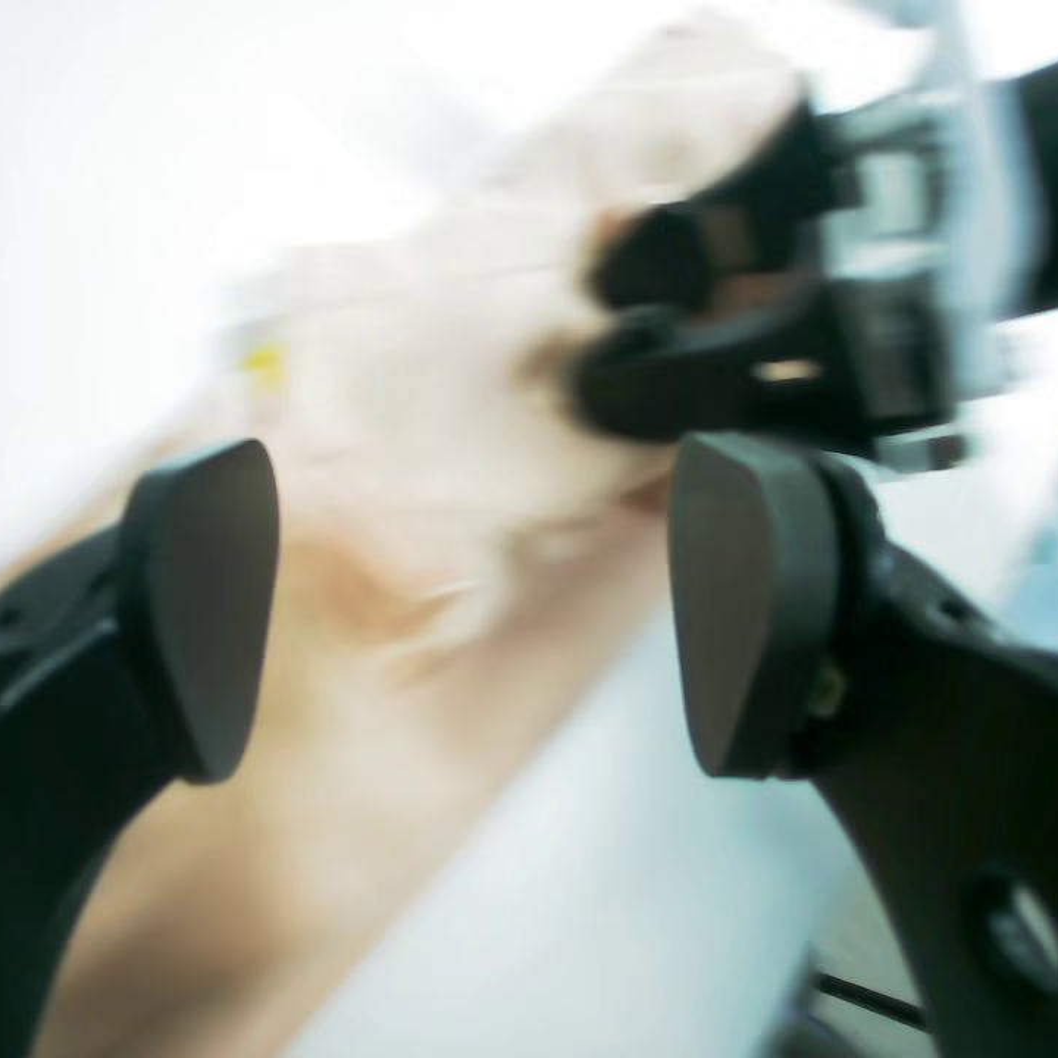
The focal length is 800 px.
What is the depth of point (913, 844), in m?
0.075
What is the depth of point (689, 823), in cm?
25.3
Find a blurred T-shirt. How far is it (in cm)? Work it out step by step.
Pixel: (419, 412)
Opposite edges: (206, 400), (584, 690)
Size in the image = sqrt((584 - 206)^2 + (690 - 400)^2) = 476 px
Real size: about 14.4 cm
Depth = focal length * real size / size in the image = 800 * 14.4 / 476 = 24.2 cm
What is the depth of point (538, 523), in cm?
25.6
